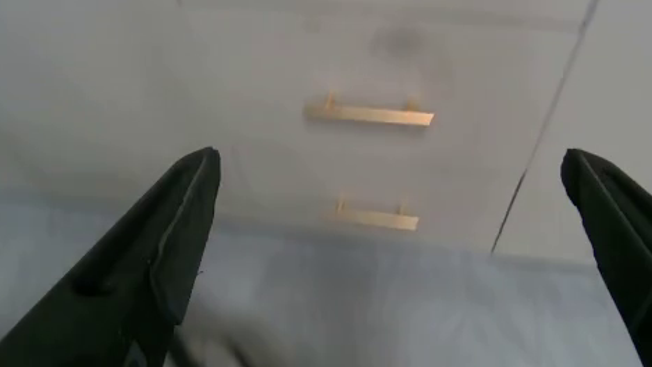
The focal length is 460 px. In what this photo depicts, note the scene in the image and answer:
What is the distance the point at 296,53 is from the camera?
532 mm

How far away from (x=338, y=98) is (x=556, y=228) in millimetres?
439

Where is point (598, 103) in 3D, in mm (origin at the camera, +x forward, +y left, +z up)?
(507, -320, 94)

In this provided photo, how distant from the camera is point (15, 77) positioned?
664 millimetres

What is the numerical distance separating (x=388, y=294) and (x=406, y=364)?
124mm

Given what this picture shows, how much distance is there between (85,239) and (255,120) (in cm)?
54.2

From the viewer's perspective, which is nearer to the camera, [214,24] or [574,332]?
[214,24]

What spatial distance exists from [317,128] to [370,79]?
0.12 metres

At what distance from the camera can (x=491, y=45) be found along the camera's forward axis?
18.53 inches

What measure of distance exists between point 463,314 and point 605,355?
0.789 ft

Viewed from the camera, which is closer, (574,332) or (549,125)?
(549,125)

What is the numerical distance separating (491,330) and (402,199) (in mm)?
279

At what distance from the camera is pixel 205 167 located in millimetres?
113

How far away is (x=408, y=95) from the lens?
55.2 centimetres

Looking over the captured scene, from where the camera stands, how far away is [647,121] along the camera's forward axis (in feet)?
1.68

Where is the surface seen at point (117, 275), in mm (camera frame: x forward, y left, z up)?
(83, 36, -16)

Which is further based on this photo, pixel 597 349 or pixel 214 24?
pixel 597 349

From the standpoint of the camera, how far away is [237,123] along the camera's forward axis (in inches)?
25.67

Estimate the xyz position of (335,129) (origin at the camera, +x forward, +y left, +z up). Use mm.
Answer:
(627, -14, 74)

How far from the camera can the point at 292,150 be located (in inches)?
27.02

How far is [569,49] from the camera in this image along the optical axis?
457 mm
